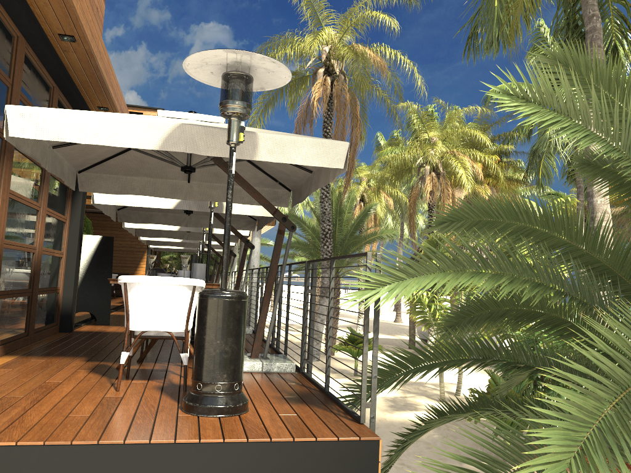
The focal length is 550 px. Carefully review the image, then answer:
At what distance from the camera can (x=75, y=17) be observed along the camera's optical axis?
4727 mm

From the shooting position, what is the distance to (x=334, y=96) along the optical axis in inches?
741

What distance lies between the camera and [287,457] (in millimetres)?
2774

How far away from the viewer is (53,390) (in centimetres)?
362

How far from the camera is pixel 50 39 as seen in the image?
519 centimetres

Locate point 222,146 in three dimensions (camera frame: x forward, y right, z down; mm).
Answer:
(3934, -668, -575)

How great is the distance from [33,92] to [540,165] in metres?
24.7

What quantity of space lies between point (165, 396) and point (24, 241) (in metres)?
2.80

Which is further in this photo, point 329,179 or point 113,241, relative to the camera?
point 113,241

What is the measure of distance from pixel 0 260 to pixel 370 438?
3.61 metres

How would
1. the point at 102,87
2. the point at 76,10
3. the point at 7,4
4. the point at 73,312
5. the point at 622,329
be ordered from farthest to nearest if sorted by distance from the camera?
the point at 73,312 > the point at 102,87 > the point at 76,10 > the point at 7,4 > the point at 622,329

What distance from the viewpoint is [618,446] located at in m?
2.62

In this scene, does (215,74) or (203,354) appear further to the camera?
(215,74)

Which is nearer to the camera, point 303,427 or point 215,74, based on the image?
point 303,427

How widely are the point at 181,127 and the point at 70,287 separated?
13.9 ft

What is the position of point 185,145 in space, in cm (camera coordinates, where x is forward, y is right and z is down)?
(387, -92, -57)

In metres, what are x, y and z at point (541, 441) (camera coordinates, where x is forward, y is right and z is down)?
(1.57, 0.65, 0.62)

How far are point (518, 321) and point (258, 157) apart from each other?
8.16ft

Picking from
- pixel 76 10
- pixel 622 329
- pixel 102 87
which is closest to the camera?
pixel 622 329

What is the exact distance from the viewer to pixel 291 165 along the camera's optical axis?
5.42 m

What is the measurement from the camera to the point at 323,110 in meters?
17.9

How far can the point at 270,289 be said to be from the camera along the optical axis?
200 inches

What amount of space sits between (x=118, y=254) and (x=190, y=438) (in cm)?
1846
